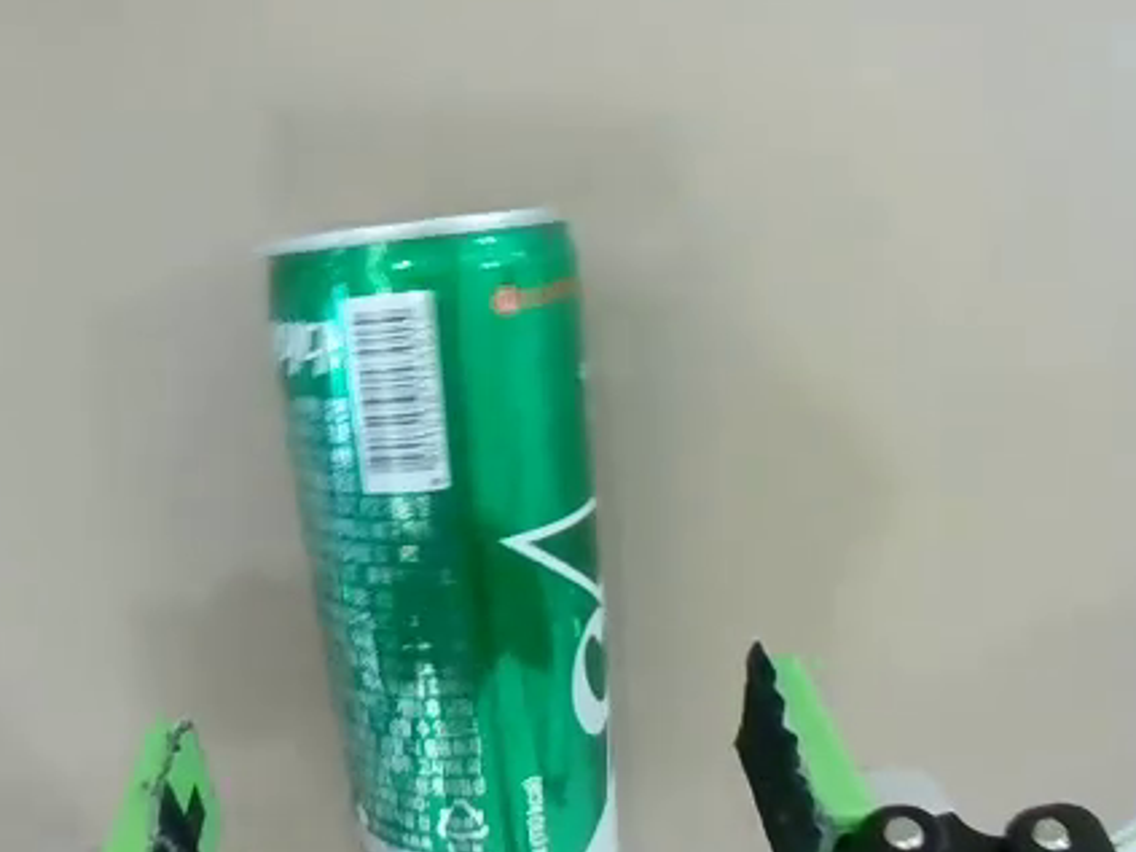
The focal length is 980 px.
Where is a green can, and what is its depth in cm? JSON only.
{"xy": [428, 334], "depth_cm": 14.3}
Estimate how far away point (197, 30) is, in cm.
17.6
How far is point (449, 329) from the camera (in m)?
0.143
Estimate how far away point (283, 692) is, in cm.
21.0
